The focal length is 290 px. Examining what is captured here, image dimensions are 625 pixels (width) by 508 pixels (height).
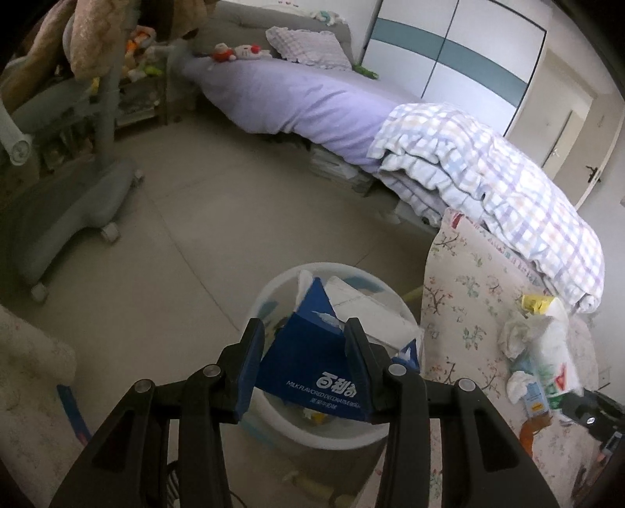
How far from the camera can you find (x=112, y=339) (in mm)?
394

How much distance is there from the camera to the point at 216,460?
0.036m

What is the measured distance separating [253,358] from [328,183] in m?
0.925

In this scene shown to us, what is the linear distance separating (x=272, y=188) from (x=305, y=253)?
0.310 m

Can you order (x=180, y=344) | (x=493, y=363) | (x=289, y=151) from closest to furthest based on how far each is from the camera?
(x=493, y=363), (x=180, y=344), (x=289, y=151)

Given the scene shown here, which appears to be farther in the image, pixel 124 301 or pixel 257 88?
pixel 257 88

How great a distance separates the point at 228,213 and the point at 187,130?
2.439 ft

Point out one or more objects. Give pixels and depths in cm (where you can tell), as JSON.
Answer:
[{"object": "blue cardboard box", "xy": [313, 363], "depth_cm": 10.1}, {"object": "checked quilt", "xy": [488, 164], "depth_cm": 37.1}, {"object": "lilac sheet", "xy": [281, 93], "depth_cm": 66.0}, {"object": "white waste bin", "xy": [269, 289], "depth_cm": 21.9}, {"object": "grey wheeled chair", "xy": [70, 195]}]

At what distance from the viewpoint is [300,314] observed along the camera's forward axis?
98 mm

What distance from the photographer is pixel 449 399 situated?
0.054 m

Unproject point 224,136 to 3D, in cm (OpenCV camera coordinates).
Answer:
(-40.4, -63.7, 103.0)

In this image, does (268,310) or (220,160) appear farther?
(220,160)

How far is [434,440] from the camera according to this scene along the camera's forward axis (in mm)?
148

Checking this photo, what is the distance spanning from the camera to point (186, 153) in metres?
0.874

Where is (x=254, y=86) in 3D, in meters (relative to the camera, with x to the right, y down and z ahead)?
(-0.192, -0.673, 0.714)

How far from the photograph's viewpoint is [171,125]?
3.419 ft

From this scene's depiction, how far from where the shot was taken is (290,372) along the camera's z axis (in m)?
0.101

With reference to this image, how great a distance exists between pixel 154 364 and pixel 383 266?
672 mm
